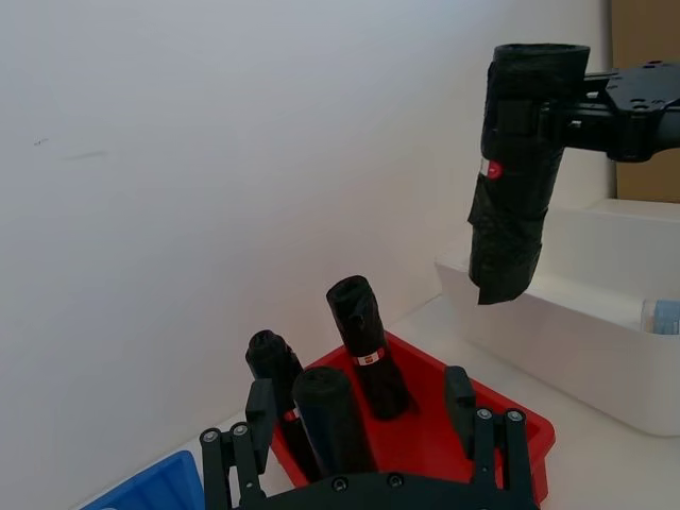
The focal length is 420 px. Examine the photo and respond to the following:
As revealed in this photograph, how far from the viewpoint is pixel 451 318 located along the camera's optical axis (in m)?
0.602

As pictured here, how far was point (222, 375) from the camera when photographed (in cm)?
51.9

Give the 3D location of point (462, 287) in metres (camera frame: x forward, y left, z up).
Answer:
(0.487, -0.140, -0.045)

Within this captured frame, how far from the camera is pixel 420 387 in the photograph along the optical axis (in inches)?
17.33

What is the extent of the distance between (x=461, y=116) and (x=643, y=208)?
1.307 ft

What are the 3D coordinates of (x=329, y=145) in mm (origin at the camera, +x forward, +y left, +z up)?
(535, 15, 133)

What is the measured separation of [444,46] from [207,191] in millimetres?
389

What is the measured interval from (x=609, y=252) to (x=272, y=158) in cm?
42.9

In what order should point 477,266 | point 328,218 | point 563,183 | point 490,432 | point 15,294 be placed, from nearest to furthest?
point 490,432, point 477,266, point 15,294, point 328,218, point 563,183

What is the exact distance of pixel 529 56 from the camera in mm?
226

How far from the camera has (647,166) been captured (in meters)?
0.742

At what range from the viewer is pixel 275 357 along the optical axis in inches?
14.00

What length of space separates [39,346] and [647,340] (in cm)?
54.4

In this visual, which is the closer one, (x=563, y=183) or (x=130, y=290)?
(x=130, y=290)

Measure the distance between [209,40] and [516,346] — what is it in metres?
0.467

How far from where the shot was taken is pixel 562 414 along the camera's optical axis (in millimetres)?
398

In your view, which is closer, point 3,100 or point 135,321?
point 3,100

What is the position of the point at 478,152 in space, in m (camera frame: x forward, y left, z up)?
(0.655, -0.214, 0.152)

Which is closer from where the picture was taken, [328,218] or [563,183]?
[328,218]

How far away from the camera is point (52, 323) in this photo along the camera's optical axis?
42.1 centimetres

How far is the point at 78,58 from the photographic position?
1.307 feet

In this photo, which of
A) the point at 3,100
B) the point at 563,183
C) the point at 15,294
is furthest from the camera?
the point at 563,183

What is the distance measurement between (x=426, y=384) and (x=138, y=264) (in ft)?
1.087
